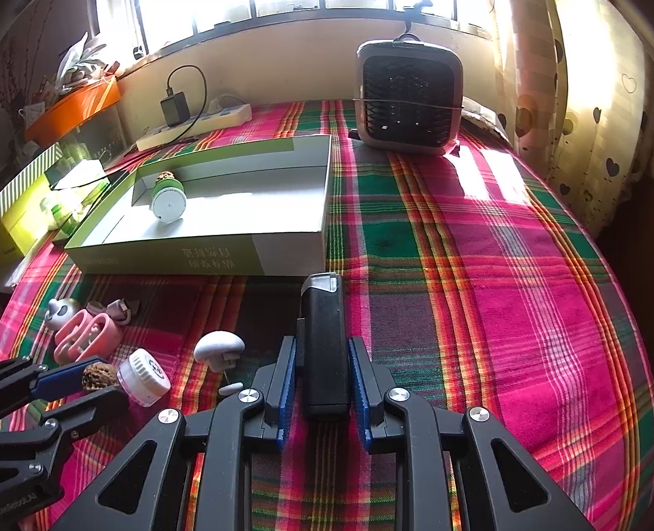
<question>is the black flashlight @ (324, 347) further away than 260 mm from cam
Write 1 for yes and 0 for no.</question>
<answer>0</answer>
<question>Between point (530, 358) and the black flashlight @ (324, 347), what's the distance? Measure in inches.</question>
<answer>4.8</answer>
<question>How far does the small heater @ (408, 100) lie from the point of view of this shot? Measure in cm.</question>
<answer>22.6</answer>
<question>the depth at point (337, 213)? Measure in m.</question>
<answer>0.206</answer>
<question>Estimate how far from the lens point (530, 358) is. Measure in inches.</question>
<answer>4.5</answer>
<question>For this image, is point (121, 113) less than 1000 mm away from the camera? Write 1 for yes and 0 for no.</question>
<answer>1</answer>
